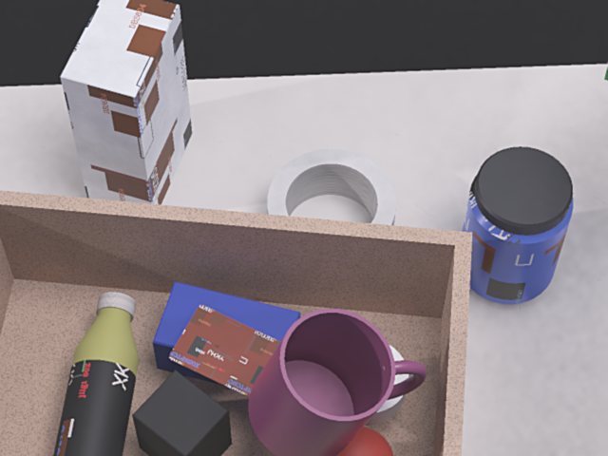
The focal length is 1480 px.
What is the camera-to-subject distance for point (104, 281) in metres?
1.21

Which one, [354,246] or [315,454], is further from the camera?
[354,246]

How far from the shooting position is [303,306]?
3.983ft

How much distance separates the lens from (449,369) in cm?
105.5

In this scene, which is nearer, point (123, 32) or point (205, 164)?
point (123, 32)

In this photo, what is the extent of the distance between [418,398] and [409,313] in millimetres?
75

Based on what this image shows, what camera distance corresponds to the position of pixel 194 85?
133.5 cm

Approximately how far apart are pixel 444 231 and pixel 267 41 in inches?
28.42

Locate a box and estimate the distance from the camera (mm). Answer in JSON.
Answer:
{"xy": [129, 100], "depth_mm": 1114}

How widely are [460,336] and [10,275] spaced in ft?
1.26

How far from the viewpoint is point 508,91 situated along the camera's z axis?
4.375 feet

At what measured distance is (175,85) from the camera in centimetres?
120.8

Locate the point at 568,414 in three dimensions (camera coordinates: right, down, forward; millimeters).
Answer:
(209, 147, 1168)

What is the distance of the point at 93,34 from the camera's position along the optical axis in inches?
44.82

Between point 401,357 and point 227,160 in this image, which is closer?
point 401,357

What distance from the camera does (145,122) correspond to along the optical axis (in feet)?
3.79

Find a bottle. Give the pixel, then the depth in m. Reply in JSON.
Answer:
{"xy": [101, 383], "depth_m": 1.121}

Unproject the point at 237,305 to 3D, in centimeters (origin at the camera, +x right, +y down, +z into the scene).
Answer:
(-5.3, 6.1, 115.9)

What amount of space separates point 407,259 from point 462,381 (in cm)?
12.4
